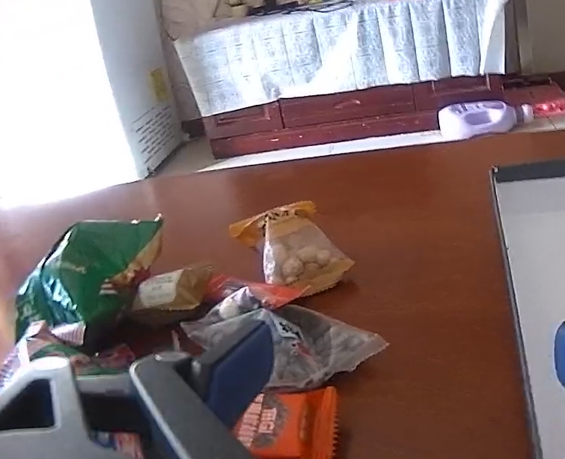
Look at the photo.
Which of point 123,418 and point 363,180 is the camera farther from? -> Point 363,180.
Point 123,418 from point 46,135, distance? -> 2.36 metres.
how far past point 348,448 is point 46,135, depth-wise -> 1.94 metres.
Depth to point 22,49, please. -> 2.02 metres.
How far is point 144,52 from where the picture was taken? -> 2.28 metres.
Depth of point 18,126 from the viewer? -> 2.21 metres.
